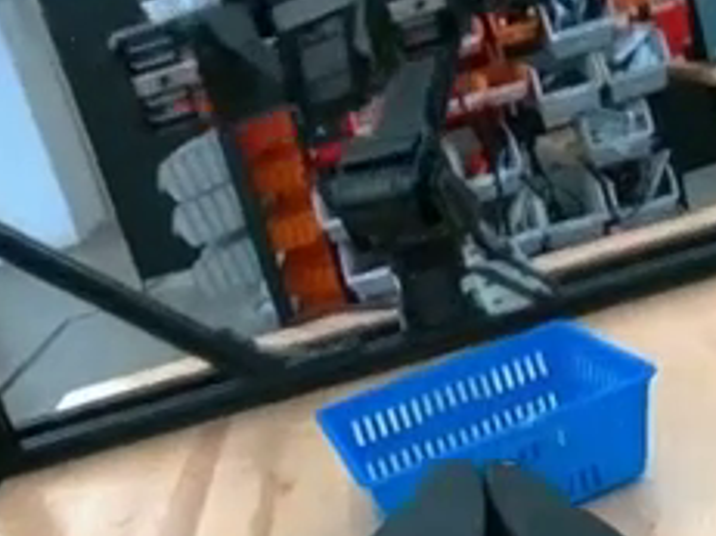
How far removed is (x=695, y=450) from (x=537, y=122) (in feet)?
5.997

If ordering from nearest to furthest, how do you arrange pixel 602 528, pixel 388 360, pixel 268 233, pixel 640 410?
pixel 602 528 → pixel 640 410 → pixel 388 360 → pixel 268 233

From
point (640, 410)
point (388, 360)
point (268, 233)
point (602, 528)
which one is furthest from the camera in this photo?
point (268, 233)

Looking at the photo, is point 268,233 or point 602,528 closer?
point 602,528

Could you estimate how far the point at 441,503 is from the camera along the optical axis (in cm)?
9.1

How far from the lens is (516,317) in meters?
0.722

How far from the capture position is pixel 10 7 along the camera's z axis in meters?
4.703

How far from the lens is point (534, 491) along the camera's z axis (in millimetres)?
94

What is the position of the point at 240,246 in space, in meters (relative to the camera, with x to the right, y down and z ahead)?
(-0.325, -0.057, 2.800)

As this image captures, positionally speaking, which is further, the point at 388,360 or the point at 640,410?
the point at 388,360

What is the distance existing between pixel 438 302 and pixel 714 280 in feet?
0.657

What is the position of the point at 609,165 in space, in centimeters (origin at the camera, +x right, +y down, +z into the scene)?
(55.6, -22.4, 223.4)

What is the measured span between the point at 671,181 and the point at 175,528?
1847 mm

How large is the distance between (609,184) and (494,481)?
2231 millimetres

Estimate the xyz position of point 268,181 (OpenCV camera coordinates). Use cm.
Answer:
(-22.6, -21.5, 256.2)

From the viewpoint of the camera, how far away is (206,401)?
2.479ft

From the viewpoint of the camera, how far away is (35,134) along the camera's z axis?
4789 mm

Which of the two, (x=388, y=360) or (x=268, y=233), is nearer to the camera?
(x=388, y=360)

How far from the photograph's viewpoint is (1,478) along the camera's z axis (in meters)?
0.763

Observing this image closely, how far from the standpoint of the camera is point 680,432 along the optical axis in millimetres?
522

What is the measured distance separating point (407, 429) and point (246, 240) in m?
2.248

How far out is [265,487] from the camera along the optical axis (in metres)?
0.613

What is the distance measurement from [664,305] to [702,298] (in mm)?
26
